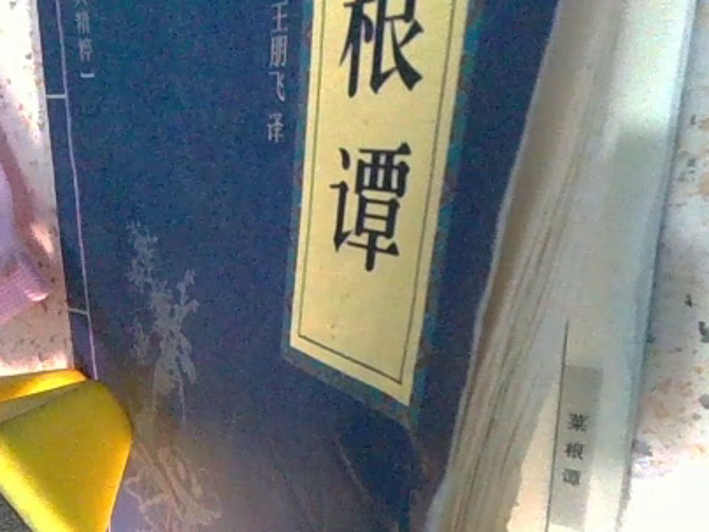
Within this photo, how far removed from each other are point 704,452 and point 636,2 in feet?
0.23

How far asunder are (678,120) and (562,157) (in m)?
0.03

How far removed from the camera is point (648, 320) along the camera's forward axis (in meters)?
0.11

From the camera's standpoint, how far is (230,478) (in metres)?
0.13

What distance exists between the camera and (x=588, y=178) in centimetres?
8.7

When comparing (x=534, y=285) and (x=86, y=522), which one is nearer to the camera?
(x=534, y=285)

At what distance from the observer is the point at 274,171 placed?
4.34 inches

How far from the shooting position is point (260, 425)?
0.397 ft

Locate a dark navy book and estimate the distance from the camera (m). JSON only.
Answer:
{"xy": [213, 251], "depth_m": 0.126}

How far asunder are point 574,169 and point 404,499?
0.05m

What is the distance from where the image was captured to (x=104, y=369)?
0.16 metres

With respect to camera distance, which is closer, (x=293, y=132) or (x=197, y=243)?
(x=293, y=132)

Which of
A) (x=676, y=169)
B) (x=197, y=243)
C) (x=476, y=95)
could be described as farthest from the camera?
(x=197, y=243)

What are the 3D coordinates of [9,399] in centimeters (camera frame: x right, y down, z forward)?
(-7.3, 2.8, 14.4)

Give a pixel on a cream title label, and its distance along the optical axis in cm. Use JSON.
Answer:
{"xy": [379, 164], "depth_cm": 9.3}

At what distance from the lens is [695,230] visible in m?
0.10

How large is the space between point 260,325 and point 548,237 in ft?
0.18

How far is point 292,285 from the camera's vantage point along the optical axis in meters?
0.11

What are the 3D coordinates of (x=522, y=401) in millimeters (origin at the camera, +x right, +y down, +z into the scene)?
(21, 17, 86)
